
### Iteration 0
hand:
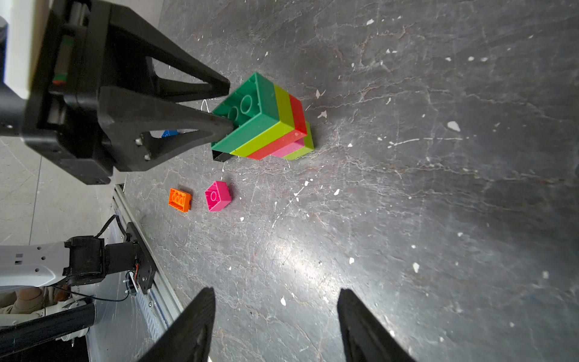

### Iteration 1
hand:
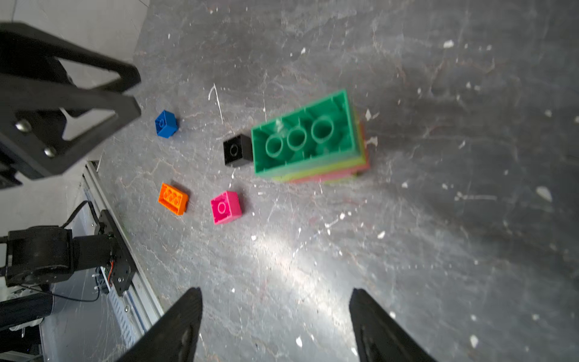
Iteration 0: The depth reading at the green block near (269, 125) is 16 cm.
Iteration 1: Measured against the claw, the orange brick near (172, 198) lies left.
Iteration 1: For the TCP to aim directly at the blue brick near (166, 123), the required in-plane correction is 19 cm left and 2 cm up.
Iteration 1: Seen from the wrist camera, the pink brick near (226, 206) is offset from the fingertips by 7 cm left.
